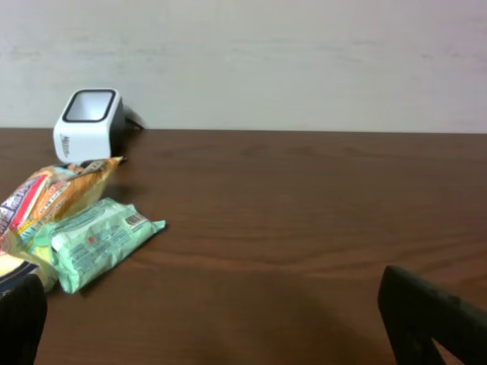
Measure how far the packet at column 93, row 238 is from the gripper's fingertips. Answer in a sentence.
I estimate 24.2 centimeters.
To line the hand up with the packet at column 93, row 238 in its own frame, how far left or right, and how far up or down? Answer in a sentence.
The gripper should go 10.7 centimeters to the left and 10.8 centimeters down.
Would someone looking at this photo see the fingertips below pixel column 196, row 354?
No.
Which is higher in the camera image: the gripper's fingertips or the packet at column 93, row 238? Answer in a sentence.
The packet at column 93, row 238 is higher in the camera image.
